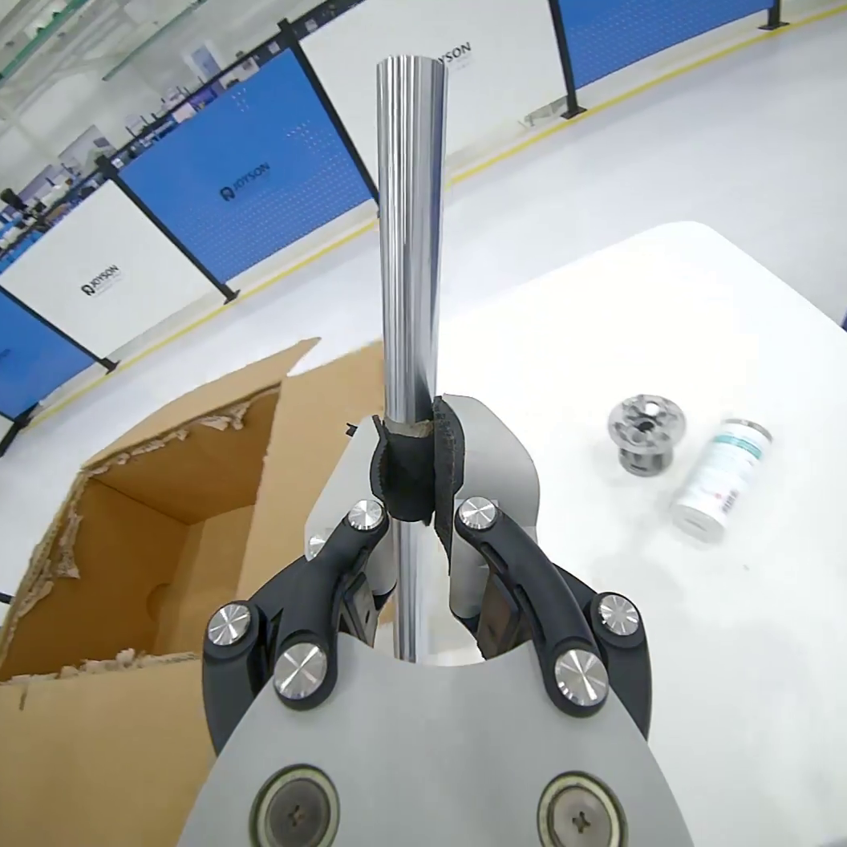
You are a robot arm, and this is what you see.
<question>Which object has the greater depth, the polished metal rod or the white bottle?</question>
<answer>The white bottle</answer>
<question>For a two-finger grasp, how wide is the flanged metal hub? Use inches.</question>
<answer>2.2 inches</answer>
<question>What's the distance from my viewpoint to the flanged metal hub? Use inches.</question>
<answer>11.7 inches</answer>
